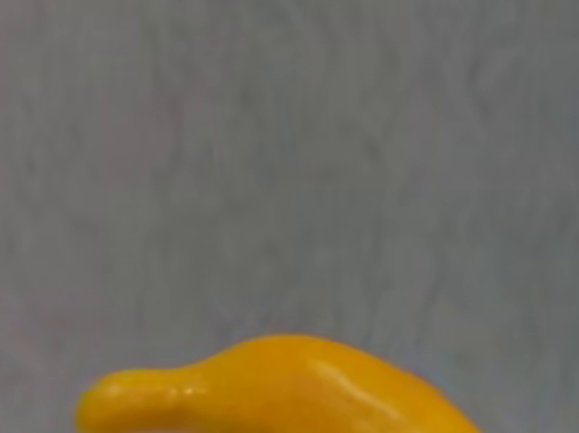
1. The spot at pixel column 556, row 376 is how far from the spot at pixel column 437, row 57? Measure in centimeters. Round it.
About 27 cm apart.
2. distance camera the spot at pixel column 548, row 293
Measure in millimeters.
Around 712 mm.
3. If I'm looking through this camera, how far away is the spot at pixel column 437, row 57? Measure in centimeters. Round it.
63 cm, roughly.
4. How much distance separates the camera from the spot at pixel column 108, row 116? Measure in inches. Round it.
Somewhere near 21 in.
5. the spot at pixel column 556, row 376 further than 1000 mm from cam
no
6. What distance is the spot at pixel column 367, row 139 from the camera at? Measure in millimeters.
616 mm, roughly.
